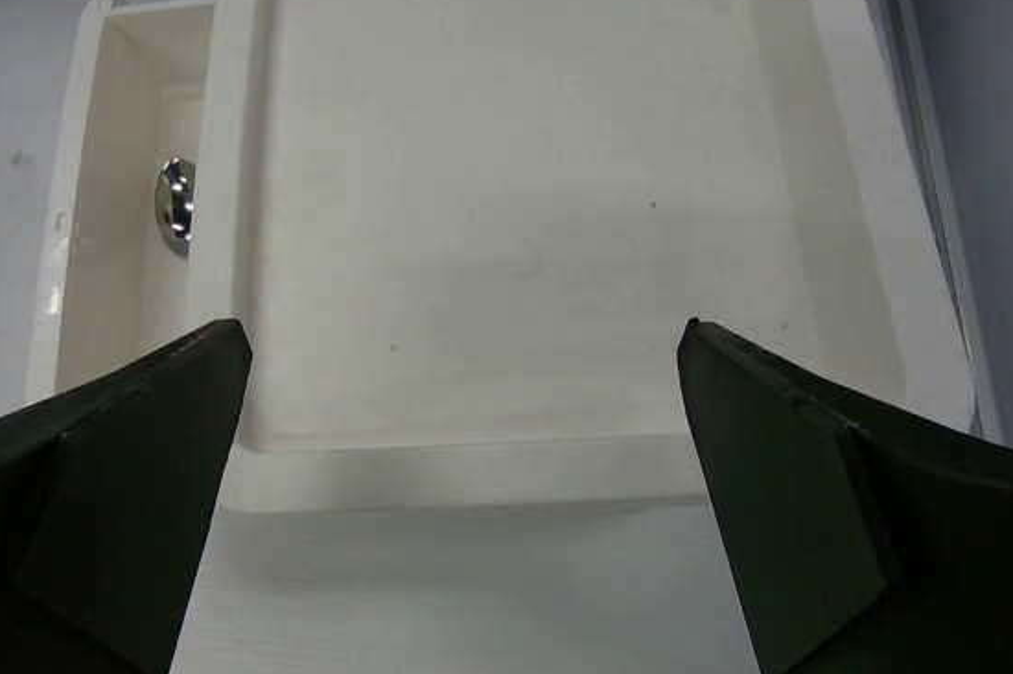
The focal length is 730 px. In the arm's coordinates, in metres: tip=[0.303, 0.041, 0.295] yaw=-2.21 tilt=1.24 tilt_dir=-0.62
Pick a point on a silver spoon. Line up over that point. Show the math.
Silver spoon: at (175, 181)
Going straight down, the gripper lands at: (468, 386)
Offset right in the image: about -0.158 m
Offset up in the image: about 0.130 m
Image right, in the arm's axes = (cos(yaw), sin(yaw)) = (cos(-2.21), sin(-2.21)) = (-0.597, -0.803)
Image up, in the arm's axes = (-sin(yaw), cos(yaw)) = (0.803, -0.597)
Move = offset right * image right + offset up * image up = -0.158 * (-0.597, -0.803) + 0.130 * (0.803, -0.597) = (0.199, 0.049) m
Goal = tip + move = (0.303, 0.041) + (0.199, 0.049) = (0.502, 0.090) m
Length of the move = sqrt(0.199^2 + 0.049^2) = 0.205 m
Lined up already (within 0.02 m)? 0.205 >= 0.02, so no
